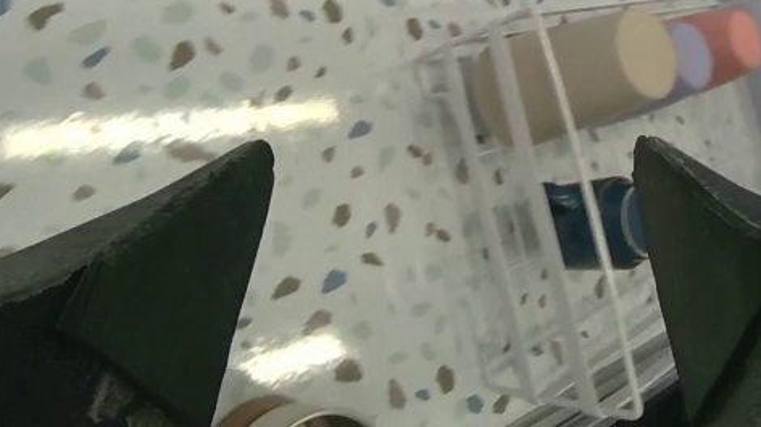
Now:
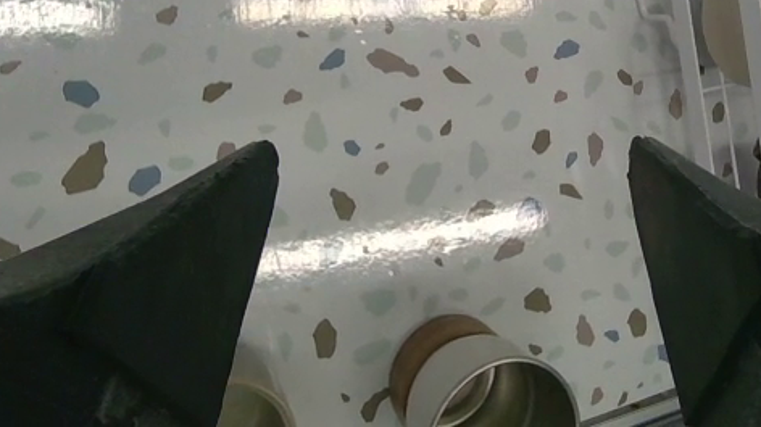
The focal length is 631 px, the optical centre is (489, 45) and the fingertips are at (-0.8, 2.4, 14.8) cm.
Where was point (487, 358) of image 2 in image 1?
[304, 413]
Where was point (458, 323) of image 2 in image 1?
[268, 401]
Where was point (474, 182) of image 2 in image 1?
[279, 261]
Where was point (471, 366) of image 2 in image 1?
out of view
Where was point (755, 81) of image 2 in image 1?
[517, 143]
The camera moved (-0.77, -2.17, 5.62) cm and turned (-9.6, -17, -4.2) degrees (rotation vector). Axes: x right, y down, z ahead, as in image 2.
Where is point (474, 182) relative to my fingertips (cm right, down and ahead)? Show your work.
In image 1: (279, 261)
Lens distortion: small
Corrected for the turn = (279, 261) rotated by (9.6, 17, 4.2) degrees = (468, 132)
Shift in y = 132 - 182 = -50 px
Pixels from centre = 132 - 45 = 87 px
Depth = (focal length * move down - pixels from centre * move ahead) / shift = (631 * (-2.17) - 87 * 5.62) / (-50) = (-1369.27 - 488.94) / (-50) = -1858.21 / (-50) = 37.2 cm
Right of the camera = (x - centre x) * depth / focal length = (474 - 489) * 37.2 / 631 = -0.9 cm
Down from the camera = (y - centre y) * depth / focal length = (182 - 45) * 37.2 / 631 = 8.1 cm
From the fingertips = (right, down, depth) - fingertips = (-0.9, 8.1, 37.2) - (-0.8, 2.4, 14.8) = (-0.1, 5.7, 22.4) cm
Between the fingers? no
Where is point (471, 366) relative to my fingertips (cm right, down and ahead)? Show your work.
In image 1: out of view, so can't triangulate
Depth by eye ≈ 28.8 cm
Right of the camera ≈ -0.8 cm
Down from the camera ≈ 14.8 cm
From the fingertips = (right, down, depth) - fingertips = (-0.8, 14.8, 28.8) - (-0.8, 2.4, 14.8) = (0.0, 12.4, 14.0) cm
Between the fingers? no
